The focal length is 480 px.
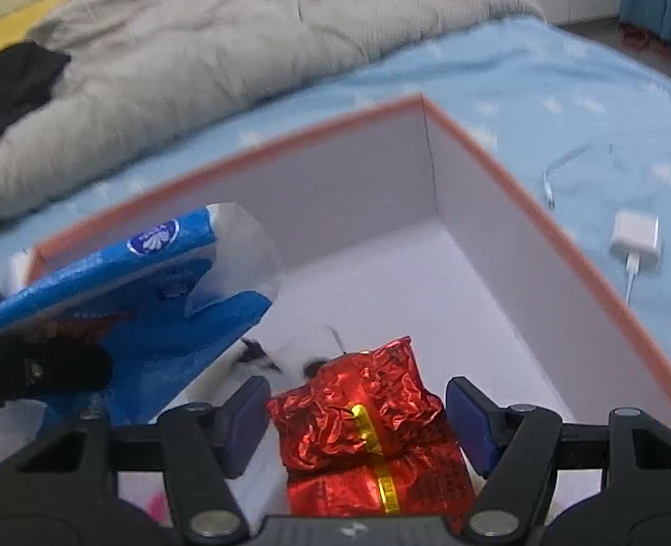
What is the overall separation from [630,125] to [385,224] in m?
0.308

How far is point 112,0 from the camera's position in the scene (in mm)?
822

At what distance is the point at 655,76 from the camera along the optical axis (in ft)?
1.601

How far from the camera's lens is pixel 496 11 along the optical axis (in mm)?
662

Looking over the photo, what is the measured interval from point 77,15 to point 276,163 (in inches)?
32.89

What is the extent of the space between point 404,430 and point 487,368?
0.606 feet

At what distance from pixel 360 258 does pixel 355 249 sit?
12 mm

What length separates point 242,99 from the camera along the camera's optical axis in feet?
1.797

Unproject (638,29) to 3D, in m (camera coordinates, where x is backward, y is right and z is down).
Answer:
(-1.661, 1.384, -1.130)

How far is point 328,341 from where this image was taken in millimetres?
336

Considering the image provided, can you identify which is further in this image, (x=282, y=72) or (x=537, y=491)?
(x=282, y=72)

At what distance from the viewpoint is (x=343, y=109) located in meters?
0.529

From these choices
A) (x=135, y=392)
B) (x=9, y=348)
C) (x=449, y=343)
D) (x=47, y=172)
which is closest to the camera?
(x=9, y=348)

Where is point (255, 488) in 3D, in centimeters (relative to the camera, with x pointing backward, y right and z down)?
(-20.3, -3.8, 9.9)

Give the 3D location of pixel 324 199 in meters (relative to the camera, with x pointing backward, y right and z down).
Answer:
(-0.352, -0.008, -0.055)

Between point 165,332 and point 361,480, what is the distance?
0.124 metres

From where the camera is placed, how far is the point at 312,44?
563mm

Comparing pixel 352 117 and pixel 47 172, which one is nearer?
pixel 352 117

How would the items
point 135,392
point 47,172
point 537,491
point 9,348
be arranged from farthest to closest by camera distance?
point 47,172 > point 135,392 > point 9,348 > point 537,491

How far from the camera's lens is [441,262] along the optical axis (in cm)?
35.9

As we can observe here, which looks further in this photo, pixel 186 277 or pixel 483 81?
pixel 483 81

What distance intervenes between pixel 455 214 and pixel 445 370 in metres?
0.116

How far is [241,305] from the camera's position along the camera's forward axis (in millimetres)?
211
